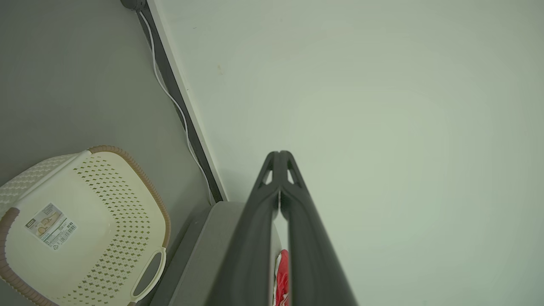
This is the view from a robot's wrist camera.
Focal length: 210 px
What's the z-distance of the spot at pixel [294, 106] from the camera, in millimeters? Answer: 406 mm from the camera.
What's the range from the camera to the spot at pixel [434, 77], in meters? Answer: That's 0.353 m.
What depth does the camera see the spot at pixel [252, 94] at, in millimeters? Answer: I'd estimate 424 mm.
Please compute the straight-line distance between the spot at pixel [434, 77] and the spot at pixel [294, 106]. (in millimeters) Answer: Somewhere around 250 mm.
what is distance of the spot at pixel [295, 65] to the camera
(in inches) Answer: Its depth is about 15.1 in.
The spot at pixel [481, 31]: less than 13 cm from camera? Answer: nope
